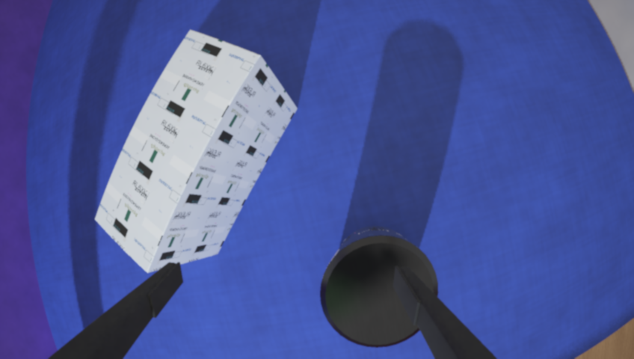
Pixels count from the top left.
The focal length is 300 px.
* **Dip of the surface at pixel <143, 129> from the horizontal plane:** 0°
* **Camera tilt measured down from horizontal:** 79°
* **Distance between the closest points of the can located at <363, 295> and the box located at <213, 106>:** 10.6cm
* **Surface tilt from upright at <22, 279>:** 0°
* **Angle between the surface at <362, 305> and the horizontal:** 0°
